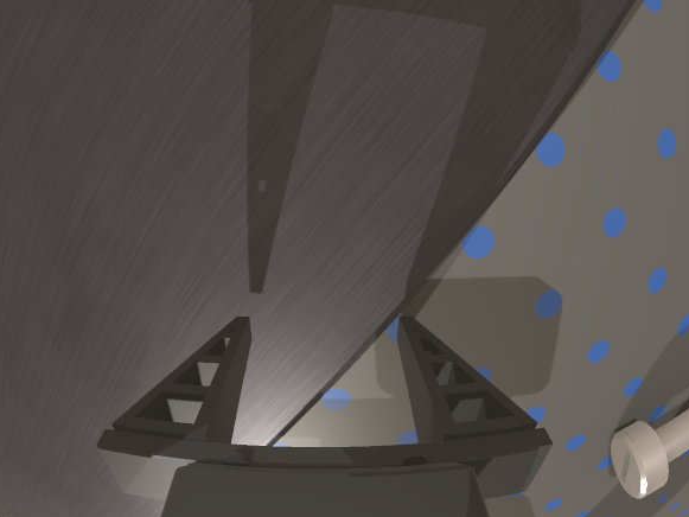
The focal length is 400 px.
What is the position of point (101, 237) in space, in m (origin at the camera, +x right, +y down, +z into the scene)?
(-0.088, -0.007, 0.125)

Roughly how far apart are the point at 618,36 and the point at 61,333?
24.7cm

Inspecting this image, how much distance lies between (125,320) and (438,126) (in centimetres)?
13.3

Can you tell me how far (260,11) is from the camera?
10.1cm

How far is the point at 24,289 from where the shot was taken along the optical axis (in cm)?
13.3

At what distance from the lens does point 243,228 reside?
0.407 feet

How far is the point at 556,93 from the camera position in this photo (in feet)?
0.355

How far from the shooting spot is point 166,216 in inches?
4.82

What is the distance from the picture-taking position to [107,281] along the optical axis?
0.429 feet

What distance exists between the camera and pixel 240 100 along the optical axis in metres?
0.110

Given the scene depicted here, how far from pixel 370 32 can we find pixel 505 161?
0.189 feet

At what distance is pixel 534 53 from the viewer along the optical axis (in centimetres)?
10.4

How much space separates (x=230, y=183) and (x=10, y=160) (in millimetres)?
98

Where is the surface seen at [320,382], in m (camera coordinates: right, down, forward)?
(-0.009, 0.047, 0.144)
